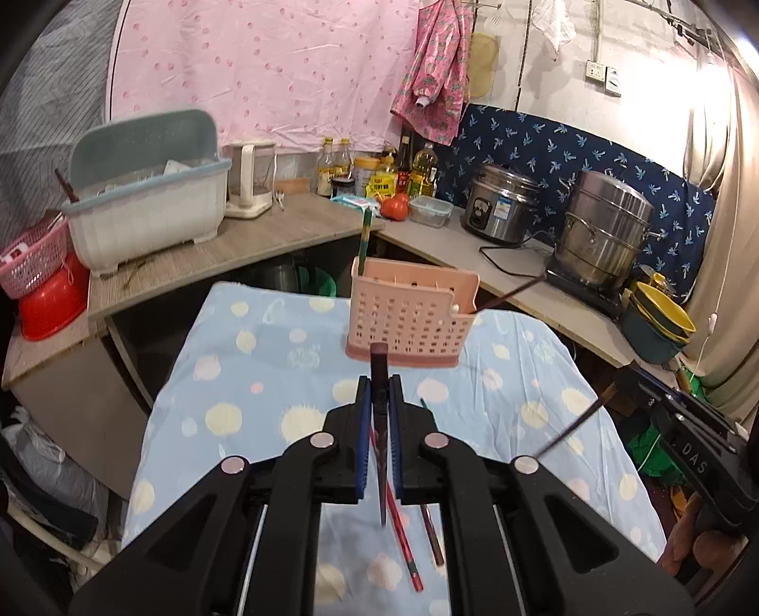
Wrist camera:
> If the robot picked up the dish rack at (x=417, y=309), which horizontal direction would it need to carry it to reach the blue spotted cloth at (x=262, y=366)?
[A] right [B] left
B
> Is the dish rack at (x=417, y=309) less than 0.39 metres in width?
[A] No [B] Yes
B
